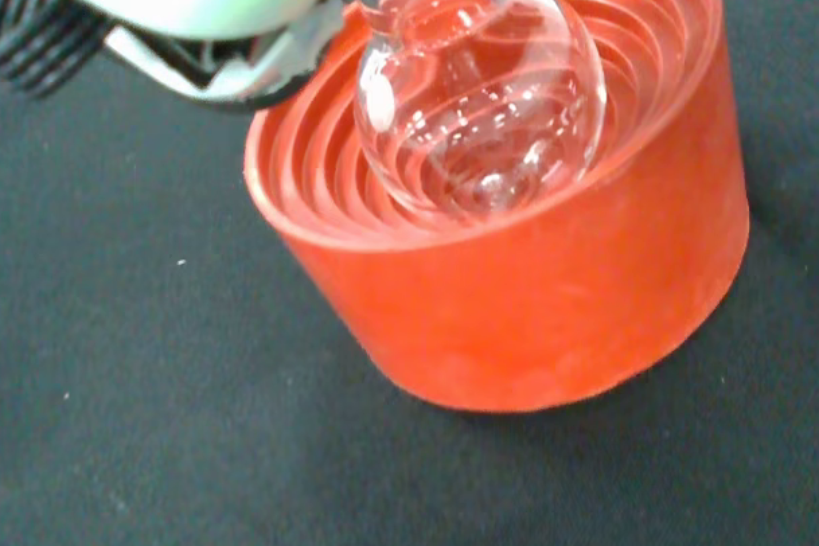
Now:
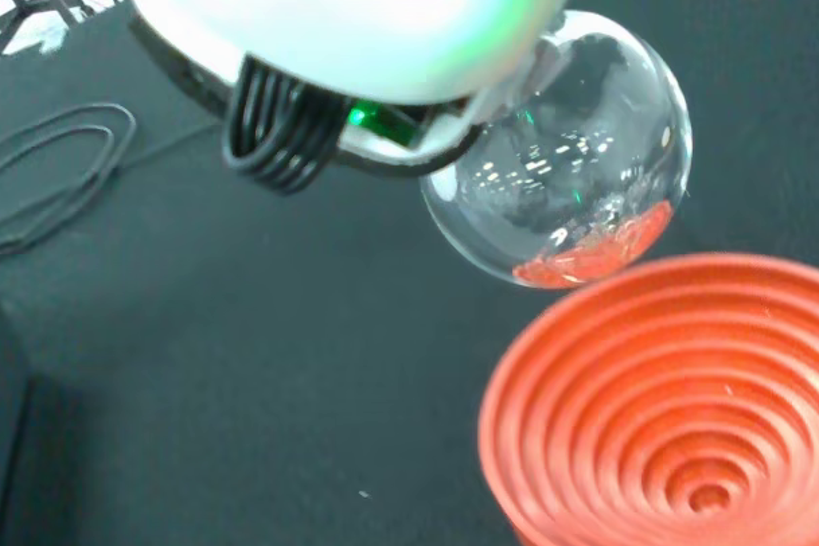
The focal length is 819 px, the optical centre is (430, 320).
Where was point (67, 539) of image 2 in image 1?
out of view
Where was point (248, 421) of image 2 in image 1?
[69, 207]
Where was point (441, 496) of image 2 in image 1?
[259, 253]
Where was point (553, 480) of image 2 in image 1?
[329, 183]
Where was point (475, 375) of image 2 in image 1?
hidden
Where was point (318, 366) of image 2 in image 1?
[145, 144]
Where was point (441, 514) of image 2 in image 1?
[257, 270]
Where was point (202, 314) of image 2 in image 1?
[32, 109]
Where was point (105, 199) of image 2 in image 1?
out of view
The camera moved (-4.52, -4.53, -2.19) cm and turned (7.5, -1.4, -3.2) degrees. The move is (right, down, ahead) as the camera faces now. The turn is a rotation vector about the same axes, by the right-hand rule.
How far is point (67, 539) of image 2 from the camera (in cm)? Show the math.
In image 1: out of view, so can't triangulate
Estimated depth ≈ 29.5 cm
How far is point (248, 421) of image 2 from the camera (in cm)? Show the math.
In image 1: (69, 207)
Lens distortion: small
Without the rotation = (69, 207) rotated by (-7.5, 1.4, 3.2) degrees = (100, 297)
Shift in x = 100 − 248 = -148 px
Pixels from centre = 100 − 430 = -330 px
Depth = (focal length × move right − pixels from centre × move ahead) ÷ shift = (819 × (-4.52) − (-330) × (-2.19)) ÷ (-148) = (-3701.88 − 722.7) ÷ (-148) = -4424.58 ÷ (-148) = 29.9 cm
